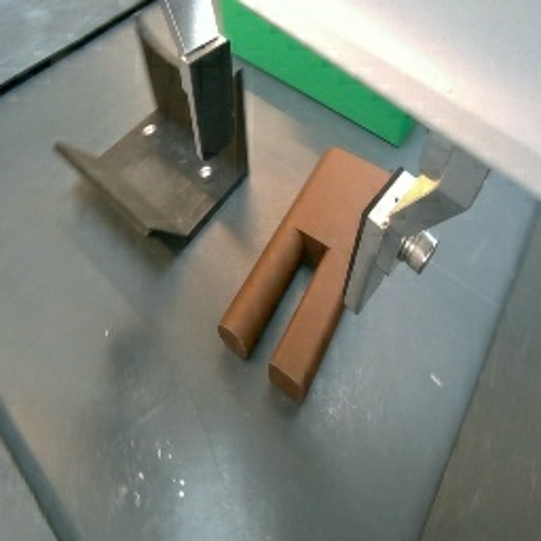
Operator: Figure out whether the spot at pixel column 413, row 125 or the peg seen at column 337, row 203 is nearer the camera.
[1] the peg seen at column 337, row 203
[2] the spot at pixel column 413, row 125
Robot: [1] the peg seen at column 337, row 203
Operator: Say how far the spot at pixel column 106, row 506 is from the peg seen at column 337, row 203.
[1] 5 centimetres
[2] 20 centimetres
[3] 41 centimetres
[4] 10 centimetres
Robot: [2] 20 centimetres
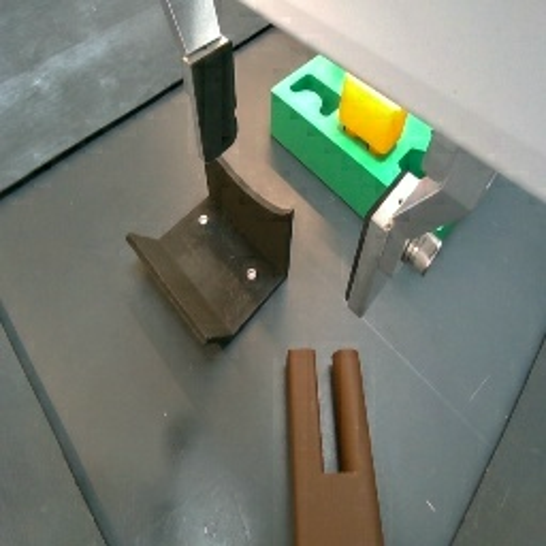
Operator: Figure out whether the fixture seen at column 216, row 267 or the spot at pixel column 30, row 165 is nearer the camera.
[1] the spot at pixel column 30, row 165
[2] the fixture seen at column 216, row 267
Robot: [2] the fixture seen at column 216, row 267
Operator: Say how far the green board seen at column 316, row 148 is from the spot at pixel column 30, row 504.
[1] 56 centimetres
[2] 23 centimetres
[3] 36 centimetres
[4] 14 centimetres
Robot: [3] 36 centimetres
